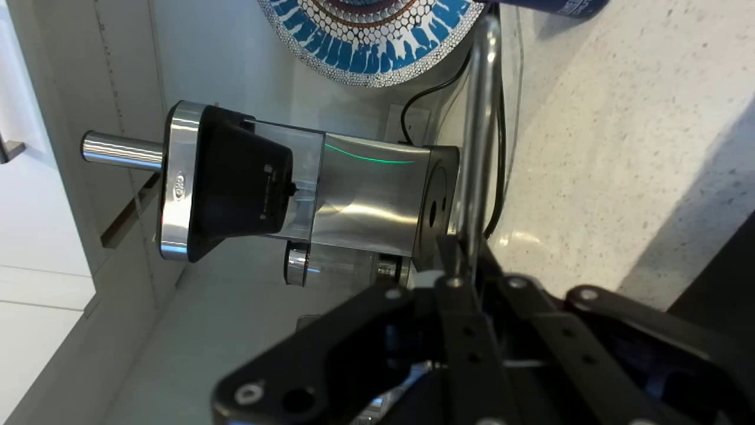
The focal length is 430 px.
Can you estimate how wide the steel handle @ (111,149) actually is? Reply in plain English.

About 0.030 metres, judging by the image.

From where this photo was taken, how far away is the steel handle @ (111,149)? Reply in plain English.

I'd estimate 0.448 metres.

